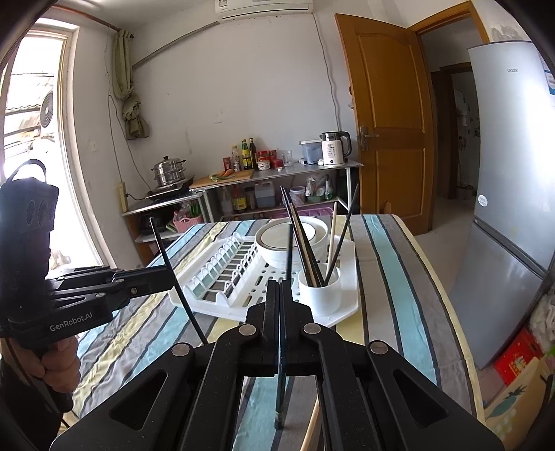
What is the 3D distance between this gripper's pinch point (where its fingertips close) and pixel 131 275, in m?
0.111

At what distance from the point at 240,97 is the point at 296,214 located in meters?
1.631

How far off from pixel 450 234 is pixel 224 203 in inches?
87.70

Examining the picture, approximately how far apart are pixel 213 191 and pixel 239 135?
53.1cm

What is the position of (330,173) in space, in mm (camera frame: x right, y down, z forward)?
(456, -503, 1712)

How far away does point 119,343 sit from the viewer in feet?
0.972

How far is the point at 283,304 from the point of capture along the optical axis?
96mm

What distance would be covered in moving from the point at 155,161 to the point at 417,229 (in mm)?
2544

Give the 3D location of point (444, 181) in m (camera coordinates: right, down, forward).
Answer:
(2.479, -0.754, 2.340)

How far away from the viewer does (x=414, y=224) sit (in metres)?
1.687

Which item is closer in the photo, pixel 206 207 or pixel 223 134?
pixel 206 207

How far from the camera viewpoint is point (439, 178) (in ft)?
7.858

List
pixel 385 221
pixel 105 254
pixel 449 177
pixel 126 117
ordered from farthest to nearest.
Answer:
pixel 449 177 → pixel 126 117 → pixel 105 254 → pixel 385 221

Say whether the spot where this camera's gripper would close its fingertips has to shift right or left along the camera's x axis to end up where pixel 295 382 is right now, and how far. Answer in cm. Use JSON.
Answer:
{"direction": "right", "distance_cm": 2.4}

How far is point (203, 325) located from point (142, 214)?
5.231ft

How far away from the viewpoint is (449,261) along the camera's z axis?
1321mm

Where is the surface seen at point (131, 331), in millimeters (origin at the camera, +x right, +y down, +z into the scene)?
(-296, 202, 328)

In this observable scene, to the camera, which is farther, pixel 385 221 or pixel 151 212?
pixel 151 212

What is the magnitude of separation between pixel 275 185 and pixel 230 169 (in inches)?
16.16

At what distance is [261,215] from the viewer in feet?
6.028

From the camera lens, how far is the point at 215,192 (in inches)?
65.18

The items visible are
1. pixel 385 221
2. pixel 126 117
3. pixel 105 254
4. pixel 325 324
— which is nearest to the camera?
pixel 325 324

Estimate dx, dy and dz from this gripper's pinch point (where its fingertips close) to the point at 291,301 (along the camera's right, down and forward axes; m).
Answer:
(0.006, -0.004, -0.031)

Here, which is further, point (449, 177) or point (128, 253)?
point (449, 177)

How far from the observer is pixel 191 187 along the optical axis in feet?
4.525

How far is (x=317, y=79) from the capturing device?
145.5 cm

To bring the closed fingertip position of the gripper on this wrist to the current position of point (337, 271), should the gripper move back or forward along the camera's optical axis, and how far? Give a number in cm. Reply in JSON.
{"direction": "forward", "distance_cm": 19.7}
